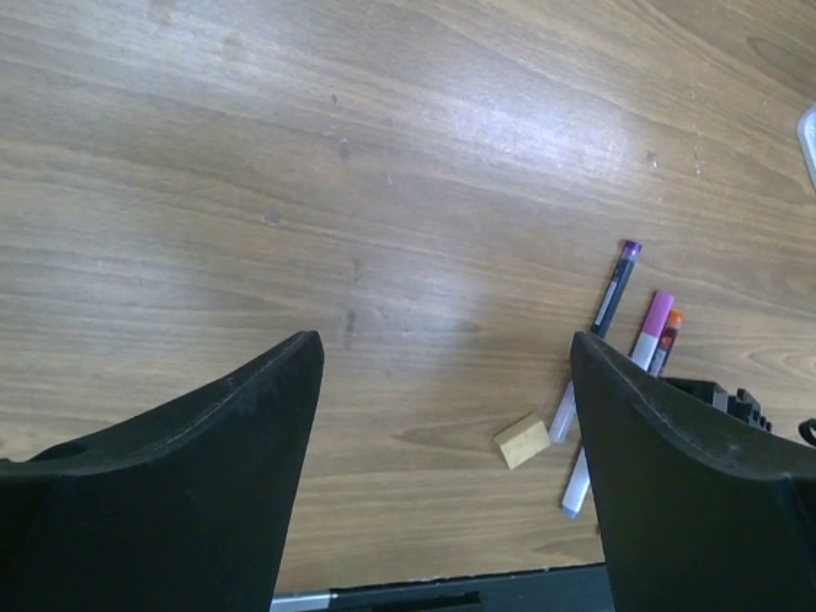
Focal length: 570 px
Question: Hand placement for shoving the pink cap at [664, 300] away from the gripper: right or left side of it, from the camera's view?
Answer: left

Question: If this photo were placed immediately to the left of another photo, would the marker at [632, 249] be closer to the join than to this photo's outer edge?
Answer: yes

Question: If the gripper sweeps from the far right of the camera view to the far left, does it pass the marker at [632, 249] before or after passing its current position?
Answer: before

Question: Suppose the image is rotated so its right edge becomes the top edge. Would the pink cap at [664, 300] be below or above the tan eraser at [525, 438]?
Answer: above

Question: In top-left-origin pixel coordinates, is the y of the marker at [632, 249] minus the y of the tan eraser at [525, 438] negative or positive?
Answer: negative

